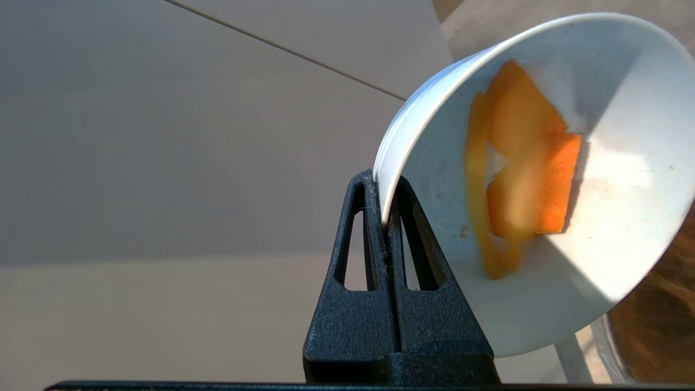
Measure the dish at 624,217 to the scraps at 521,179, straight line. Round it. Answer: ~0.04 m
Depth to the dish at 624,217, please. Round it. Answer: ~0.14 m
Between the spot at pixel 139,263 and the spot at pixel 47,291, what's the distance? Round it. Answer: ~0.04 m
how far away is the spot at pixel 139,263 from the camera in this shot
Round it. Answer: ~0.19 m
camera to the scraps at 521,179 distance pls
Round it. Answer: ~0.15 m
How do the spot at pixel 622,133 and the spot at pixel 47,291 compare, which is closer to the camera? Answer: the spot at pixel 622,133
